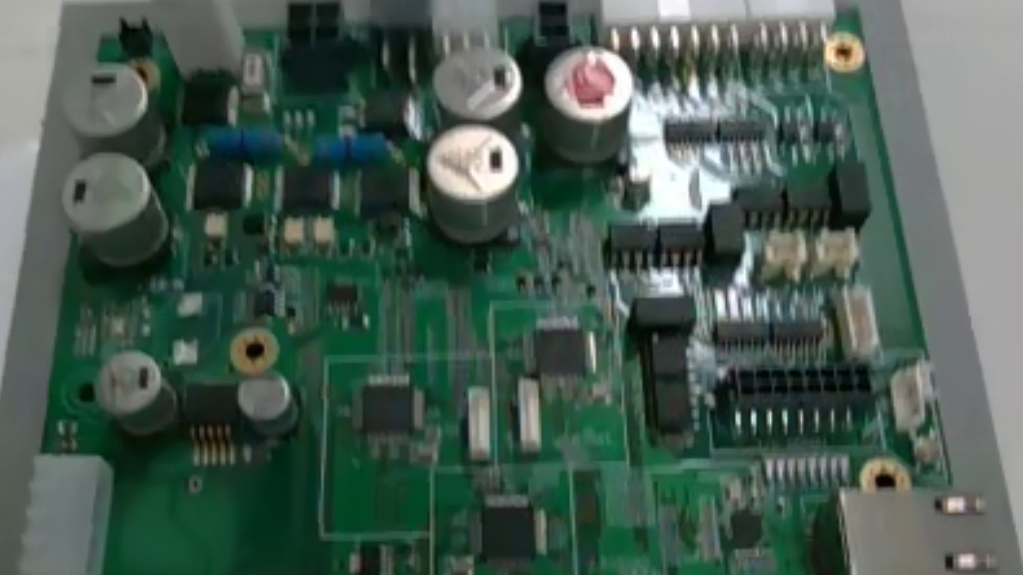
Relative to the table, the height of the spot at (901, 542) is 15.5 cm.
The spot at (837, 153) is 14.6 cm above the table.
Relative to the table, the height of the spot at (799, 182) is 14.7 cm.
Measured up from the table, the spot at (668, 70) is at 14.7 cm.
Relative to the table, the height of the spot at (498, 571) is 14.3 cm.
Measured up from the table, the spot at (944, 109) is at 0.0 cm.
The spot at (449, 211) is 15.4 cm above the table.
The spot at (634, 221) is 14.6 cm above the table.
